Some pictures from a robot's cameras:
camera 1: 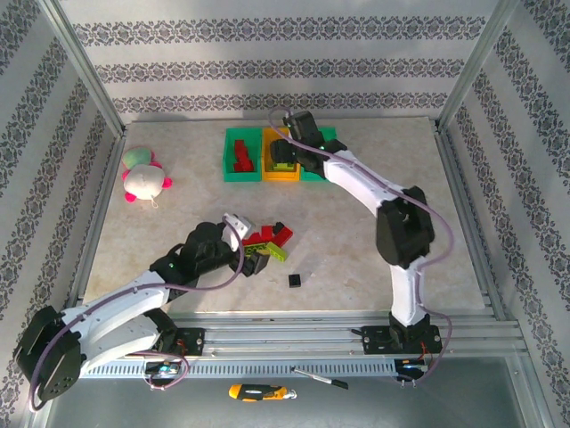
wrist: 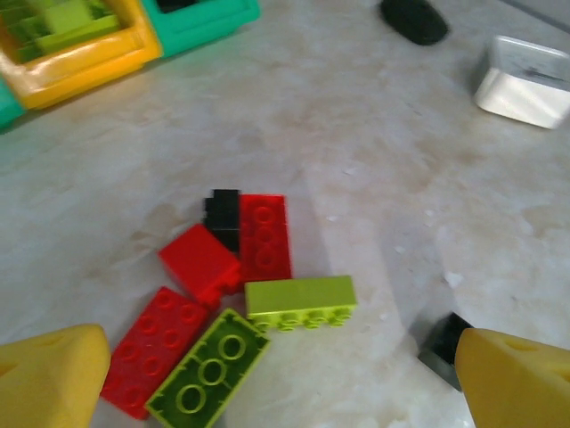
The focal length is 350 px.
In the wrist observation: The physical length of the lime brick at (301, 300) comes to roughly 6.3 cm.
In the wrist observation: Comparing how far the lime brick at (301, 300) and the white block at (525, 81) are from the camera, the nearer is the lime brick.
